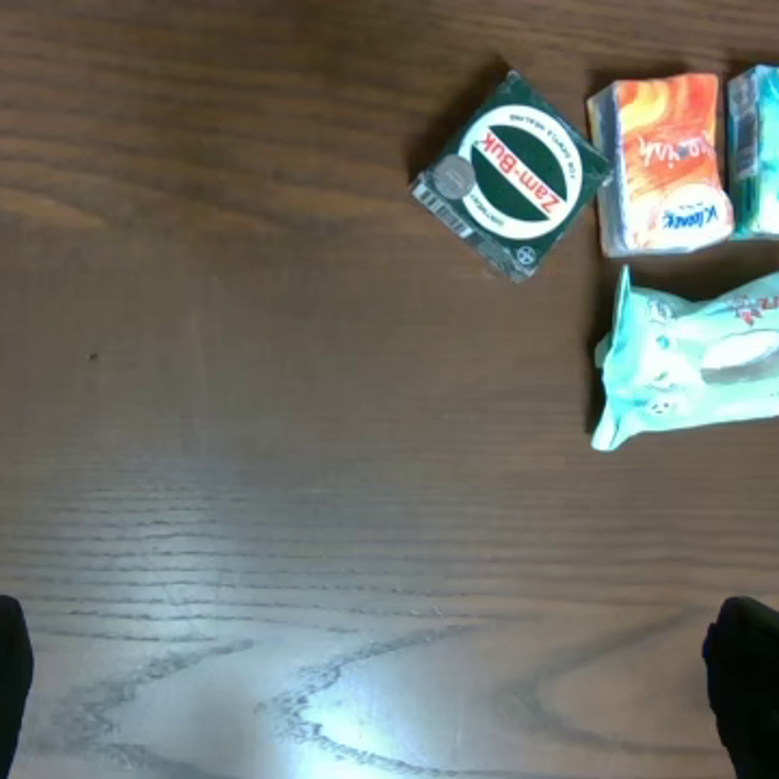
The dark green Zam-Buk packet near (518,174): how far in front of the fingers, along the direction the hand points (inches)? approximately 9.3 in
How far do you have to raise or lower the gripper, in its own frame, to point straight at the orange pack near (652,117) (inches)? up by 1.8 in
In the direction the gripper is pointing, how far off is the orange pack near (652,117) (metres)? approximately 0.250 m
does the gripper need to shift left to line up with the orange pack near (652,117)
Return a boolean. false
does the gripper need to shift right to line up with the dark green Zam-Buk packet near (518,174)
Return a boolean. true
